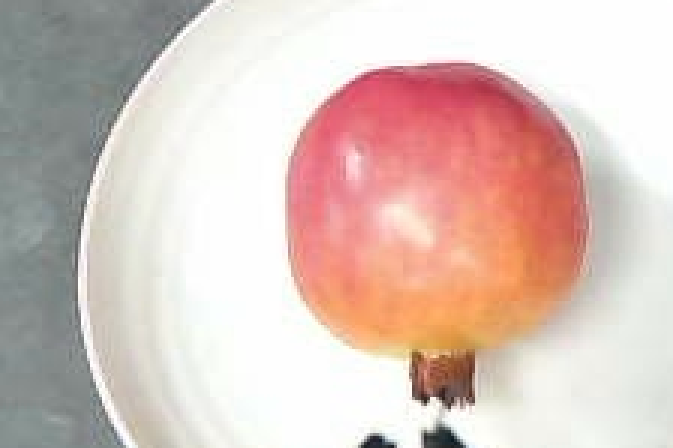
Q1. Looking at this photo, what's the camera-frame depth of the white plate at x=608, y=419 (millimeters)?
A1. 358 mm.

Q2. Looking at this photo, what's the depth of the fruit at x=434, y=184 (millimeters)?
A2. 315 mm.

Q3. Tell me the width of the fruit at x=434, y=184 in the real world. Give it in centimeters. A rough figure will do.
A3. Roughly 8 cm.

